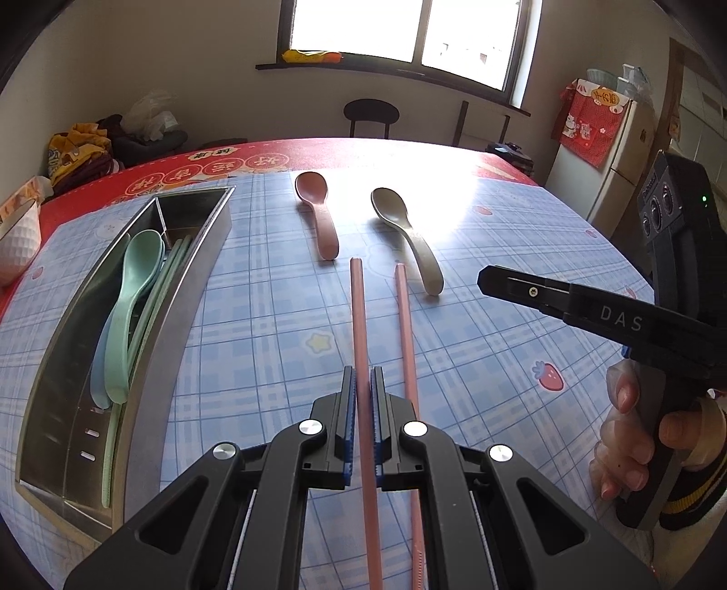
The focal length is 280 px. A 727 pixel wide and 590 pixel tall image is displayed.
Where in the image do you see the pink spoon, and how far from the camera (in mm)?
(318, 213), 240 mm

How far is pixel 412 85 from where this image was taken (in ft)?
3.38

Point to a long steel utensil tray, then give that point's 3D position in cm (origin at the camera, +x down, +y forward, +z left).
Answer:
[191, 291], at (-0.7, 16.0, 11.1)

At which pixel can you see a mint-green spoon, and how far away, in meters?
(132, 300), 0.141 meters

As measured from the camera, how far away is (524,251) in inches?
11.15

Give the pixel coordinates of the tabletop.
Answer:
(500, 254)

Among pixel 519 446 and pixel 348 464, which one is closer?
pixel 348 464

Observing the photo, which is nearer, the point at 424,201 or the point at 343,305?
the point at 343,305

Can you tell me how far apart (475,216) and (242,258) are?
0.28 metres

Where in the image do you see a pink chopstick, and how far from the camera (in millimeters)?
(359,318), 150 millimeters

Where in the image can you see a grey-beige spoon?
(407, 236)

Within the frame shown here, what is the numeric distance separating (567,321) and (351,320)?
12.9cm

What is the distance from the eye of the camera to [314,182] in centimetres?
29.6

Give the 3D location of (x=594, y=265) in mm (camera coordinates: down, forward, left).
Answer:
(-52, 298, -337)

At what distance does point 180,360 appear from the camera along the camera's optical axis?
0.464ft

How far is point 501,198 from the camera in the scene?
392mm

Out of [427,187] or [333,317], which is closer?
[333,317]

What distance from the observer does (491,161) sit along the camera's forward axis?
0.58 meters

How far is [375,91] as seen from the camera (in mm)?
1019

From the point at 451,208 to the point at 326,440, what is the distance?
325mm

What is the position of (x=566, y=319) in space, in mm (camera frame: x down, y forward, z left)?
(8, 99, -91)

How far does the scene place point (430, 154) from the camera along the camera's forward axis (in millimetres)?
515

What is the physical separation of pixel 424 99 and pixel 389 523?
152.3 cm
